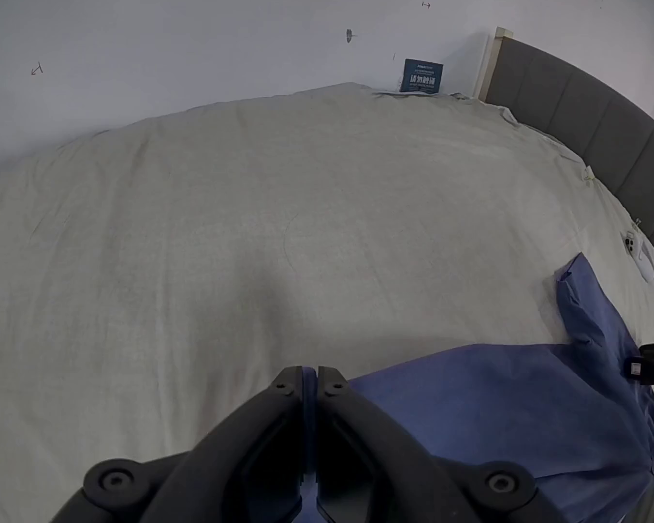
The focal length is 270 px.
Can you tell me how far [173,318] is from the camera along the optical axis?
9.51 inches

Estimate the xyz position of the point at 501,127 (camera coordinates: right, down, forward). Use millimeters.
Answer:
(532, -394, 654)

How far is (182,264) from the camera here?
28.3 cm

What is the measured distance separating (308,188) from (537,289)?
0.36 meters

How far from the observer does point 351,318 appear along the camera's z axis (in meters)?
0.27

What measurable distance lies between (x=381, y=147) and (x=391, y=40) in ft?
1.84

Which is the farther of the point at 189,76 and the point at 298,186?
the point at 189,76

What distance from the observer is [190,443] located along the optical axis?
17.6 cm

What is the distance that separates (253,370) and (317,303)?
0.296ft

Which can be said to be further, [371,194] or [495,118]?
[495,118]

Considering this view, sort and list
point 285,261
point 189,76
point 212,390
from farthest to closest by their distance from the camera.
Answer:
point 189,76 > point 285,261 > point 212,390

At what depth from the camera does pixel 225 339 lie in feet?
0.78

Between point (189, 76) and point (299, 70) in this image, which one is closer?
point (189, 76)

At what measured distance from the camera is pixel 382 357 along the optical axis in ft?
0.80

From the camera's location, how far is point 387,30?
66.4 centimetres

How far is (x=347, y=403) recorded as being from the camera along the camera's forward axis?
0.08 m

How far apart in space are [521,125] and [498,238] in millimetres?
622

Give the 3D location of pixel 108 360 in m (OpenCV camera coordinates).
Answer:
(-0.212, 0.101, 0.201)

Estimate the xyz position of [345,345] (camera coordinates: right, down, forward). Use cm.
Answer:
(1.8, 7.9, 24.8)

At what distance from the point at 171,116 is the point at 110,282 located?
0.55m

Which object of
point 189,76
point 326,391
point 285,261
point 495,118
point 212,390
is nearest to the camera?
point 326,391

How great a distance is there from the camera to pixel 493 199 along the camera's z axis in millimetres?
414
